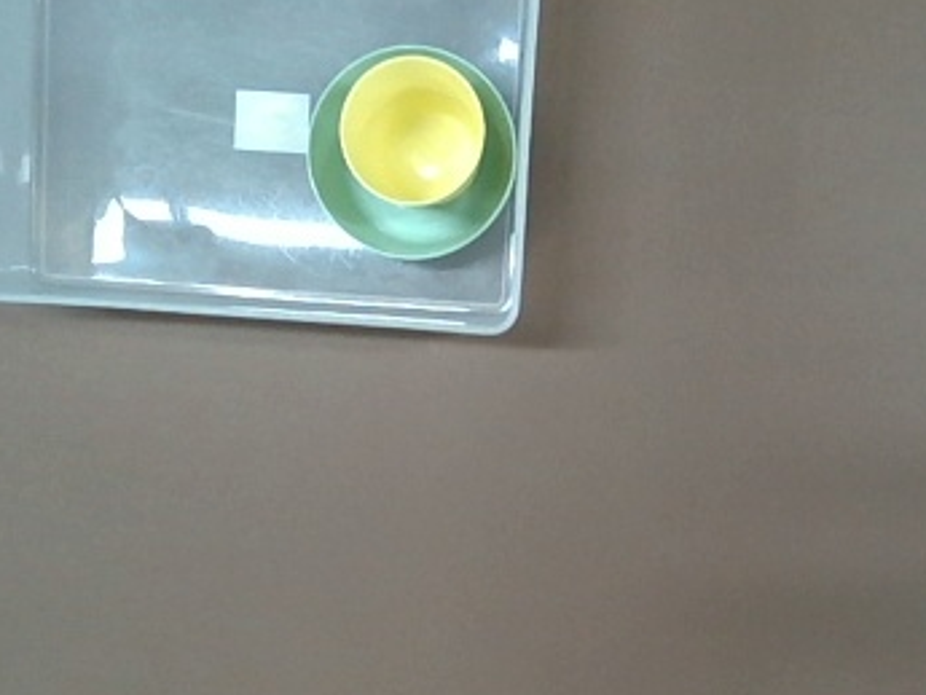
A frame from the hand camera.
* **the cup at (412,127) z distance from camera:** 56.2 centimetres.
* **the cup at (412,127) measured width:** 7.6 centimetres.
